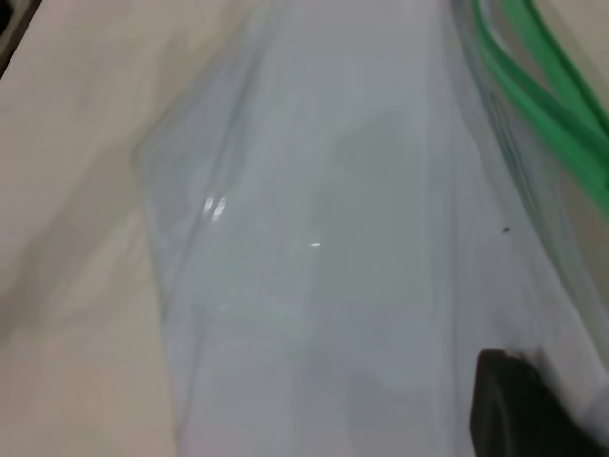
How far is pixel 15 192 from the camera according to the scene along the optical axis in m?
0.480

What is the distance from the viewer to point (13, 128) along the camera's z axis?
0.531m

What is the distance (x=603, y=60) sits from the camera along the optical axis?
6.88 inches

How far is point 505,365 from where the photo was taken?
0.376ft

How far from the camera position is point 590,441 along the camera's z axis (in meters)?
0.109

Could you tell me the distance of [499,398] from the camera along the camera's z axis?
0.337 feet

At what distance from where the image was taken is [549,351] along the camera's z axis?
0.153 metres
